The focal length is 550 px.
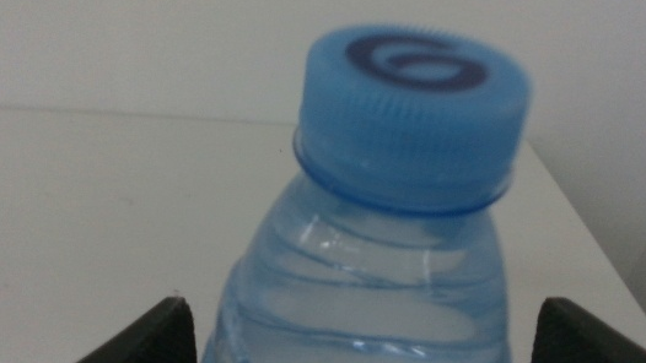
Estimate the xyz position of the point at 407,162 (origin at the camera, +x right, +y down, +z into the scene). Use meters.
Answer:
(0.054, -0.012, 0.359)

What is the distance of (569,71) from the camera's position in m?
0.376

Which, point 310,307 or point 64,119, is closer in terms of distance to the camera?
point 310,307

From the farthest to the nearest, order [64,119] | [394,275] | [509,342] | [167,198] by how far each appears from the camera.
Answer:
[64,119] → [167,198] → [394,275] → [509,342]

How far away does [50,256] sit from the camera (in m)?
0.258

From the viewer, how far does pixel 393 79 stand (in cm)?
36.4

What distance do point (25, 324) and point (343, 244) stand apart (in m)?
0.148

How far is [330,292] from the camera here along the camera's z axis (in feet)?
0.850

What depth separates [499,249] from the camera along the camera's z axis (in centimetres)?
30.1

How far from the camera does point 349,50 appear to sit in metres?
0.356

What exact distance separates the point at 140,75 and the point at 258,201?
0.395 feet

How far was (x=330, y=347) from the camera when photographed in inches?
9.12

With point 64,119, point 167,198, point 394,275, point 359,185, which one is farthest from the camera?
point 64,119

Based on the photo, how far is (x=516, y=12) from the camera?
1.146 ft

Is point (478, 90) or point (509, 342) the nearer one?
point (509, 342)

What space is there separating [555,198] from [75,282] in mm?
279

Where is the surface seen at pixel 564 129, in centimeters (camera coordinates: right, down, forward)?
(17.4, -3.8, 40.3)

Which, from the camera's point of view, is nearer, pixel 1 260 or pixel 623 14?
pixel 1 260

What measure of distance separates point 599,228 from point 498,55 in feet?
0.630

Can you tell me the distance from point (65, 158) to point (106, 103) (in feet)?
0.183

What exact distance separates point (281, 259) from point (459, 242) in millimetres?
100

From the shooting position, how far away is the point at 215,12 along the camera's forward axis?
0.336m

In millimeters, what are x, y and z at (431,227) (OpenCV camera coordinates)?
(61, 26, 311)
